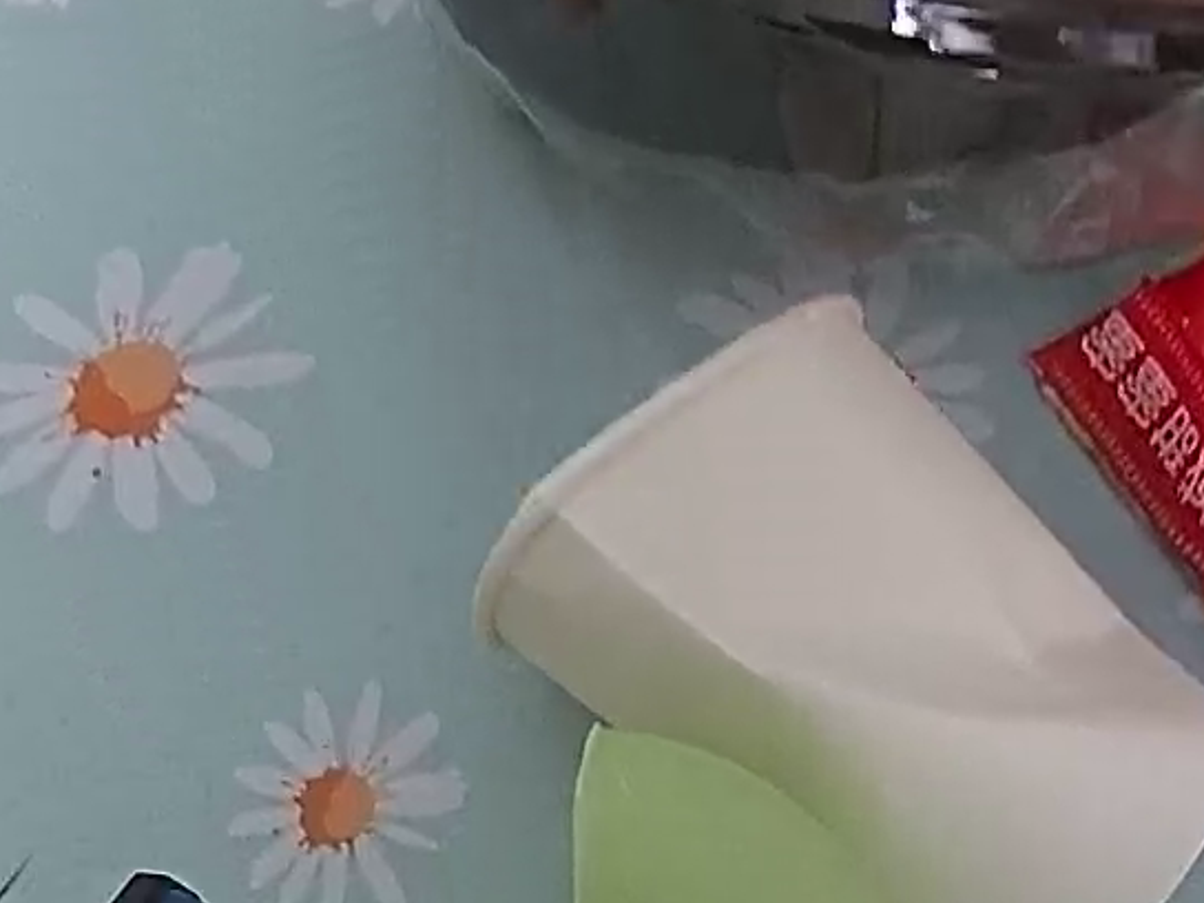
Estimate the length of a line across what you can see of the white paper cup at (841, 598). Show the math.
Actual size ≈ 8.9 cm
Endpoints: (613, 426), (1192, 861)
Size in the image = √((1192 - 613)² + (861 - 426)²) = 724 px
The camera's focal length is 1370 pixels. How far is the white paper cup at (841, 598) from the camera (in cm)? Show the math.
Depth = focal length × actual size / size in the image = 1370 × 8.9 / 724 = 16.8 cm
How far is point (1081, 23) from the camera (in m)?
0.186
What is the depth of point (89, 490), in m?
0.223
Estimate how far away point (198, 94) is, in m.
0.272
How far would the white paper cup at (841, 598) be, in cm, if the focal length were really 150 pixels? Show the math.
Depth = focal length × actual size / size in the image = 150 × 8.9 / 724 = 1.8 cm
